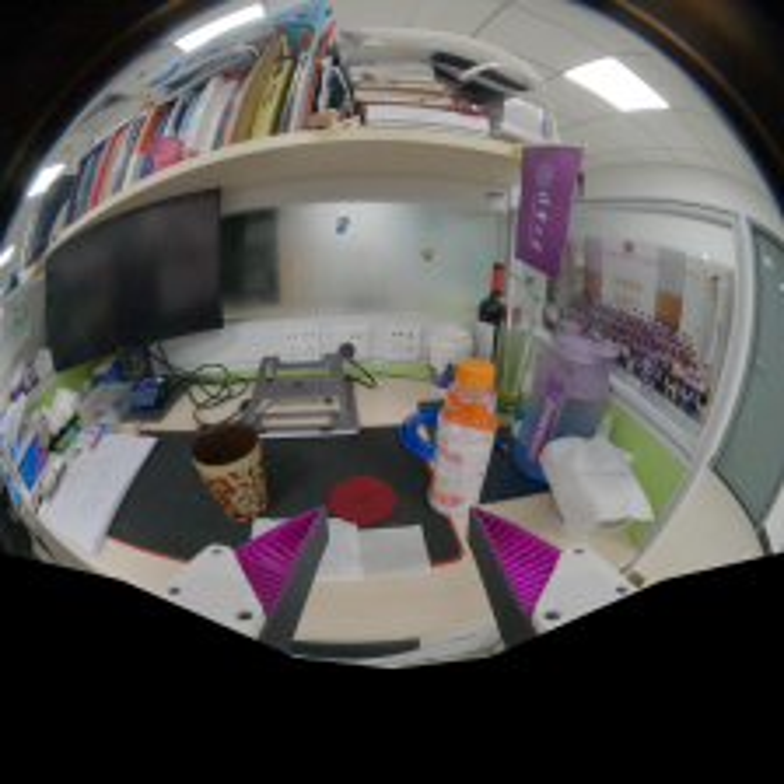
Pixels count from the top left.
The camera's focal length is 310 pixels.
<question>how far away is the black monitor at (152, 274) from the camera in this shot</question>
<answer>Roughly 453 mm.</answer>
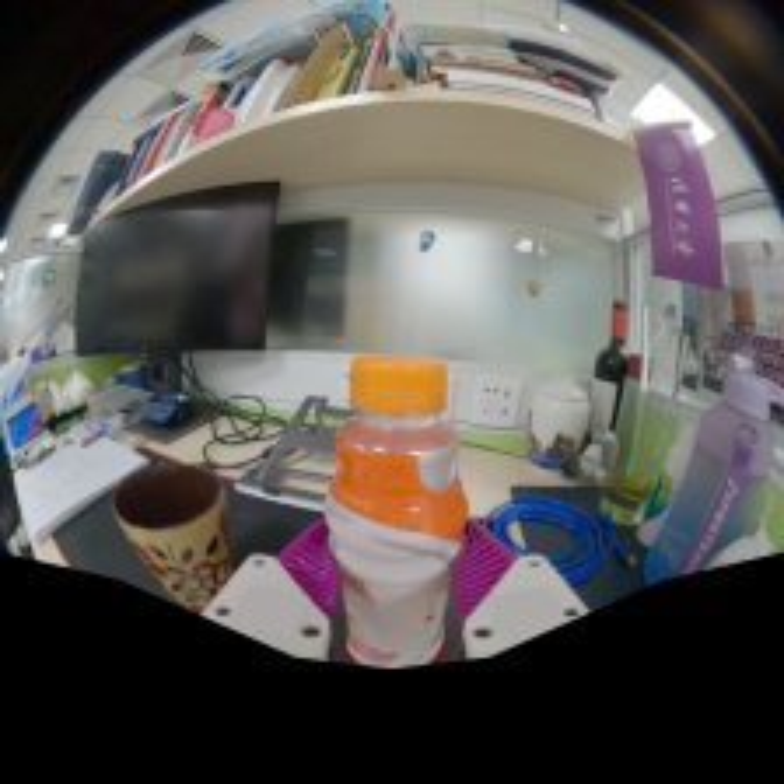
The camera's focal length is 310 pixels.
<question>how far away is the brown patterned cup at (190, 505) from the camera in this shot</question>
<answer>Roughly 188 mm.</answer>
